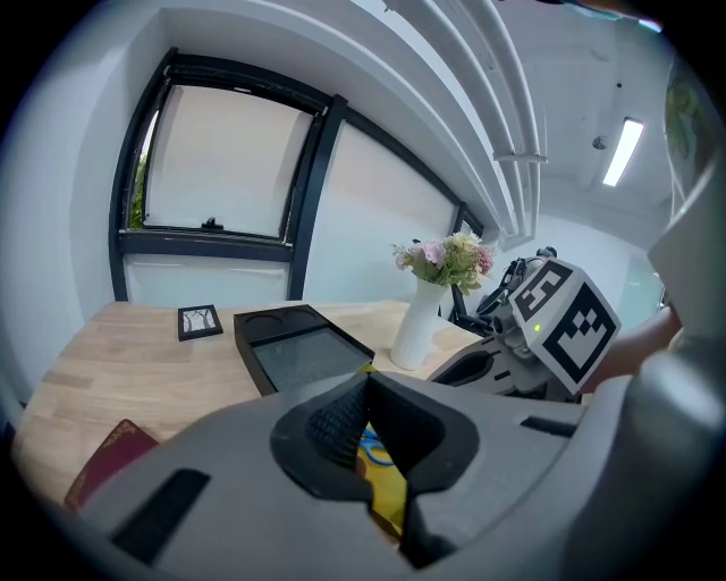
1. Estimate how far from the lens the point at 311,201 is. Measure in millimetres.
782 millimetres
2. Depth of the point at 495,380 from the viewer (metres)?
0.116 metres
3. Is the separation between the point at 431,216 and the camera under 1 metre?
No
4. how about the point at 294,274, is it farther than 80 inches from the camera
No
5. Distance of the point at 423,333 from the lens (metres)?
0.405 metres
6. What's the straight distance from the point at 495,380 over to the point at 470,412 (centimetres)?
9.7 centimetres
